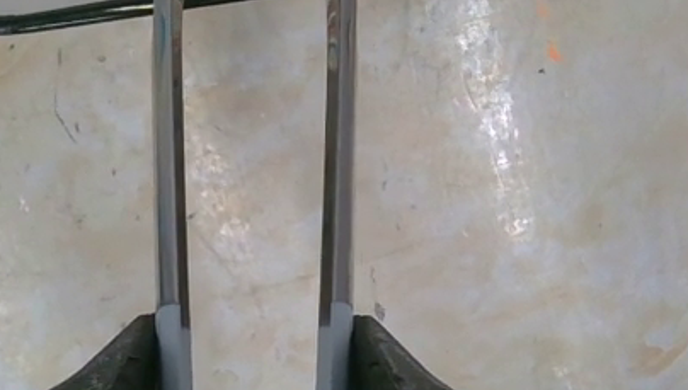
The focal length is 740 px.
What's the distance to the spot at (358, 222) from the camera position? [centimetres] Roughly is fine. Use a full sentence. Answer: Looking through the camera, the spot at (358, 222) is about 26 cm away.
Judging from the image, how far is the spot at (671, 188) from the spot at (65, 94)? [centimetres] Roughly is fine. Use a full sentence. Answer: The direct distance between the spot at (671, 188) and the spot at (65, 94) works out to 20 cm.
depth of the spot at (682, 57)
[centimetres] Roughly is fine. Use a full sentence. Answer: Looking through the camera, the spot at (682, 57) is about 24 cm away.
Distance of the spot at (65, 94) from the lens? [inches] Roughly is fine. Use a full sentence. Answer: From the viewpoint of this photo, the spot at (65, 94) is 9 in away.
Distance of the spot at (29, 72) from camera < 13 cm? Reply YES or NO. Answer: NO
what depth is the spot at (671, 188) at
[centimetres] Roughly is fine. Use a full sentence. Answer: The spot at (671, 188) appears at a camera distance of 26 cm.
